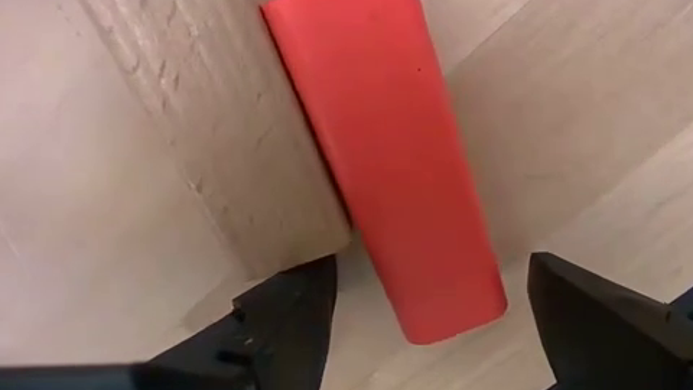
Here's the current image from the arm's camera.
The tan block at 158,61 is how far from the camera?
0.075 metres.

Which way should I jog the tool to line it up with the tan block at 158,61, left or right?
Left.

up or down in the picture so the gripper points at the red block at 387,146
Up.

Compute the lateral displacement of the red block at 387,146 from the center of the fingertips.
0.011 metres to the left.

